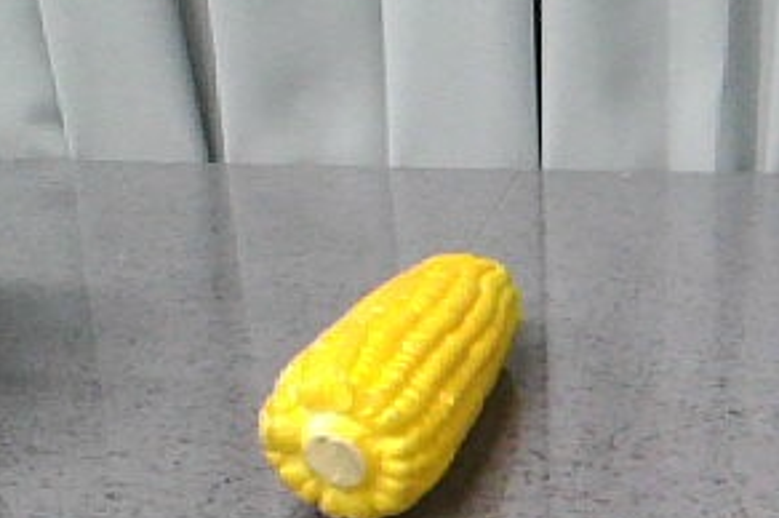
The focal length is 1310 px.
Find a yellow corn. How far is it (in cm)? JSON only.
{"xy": [366, 417], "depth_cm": 33.7}
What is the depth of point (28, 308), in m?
0.537
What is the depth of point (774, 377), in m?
0.460
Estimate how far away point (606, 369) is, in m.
0.468
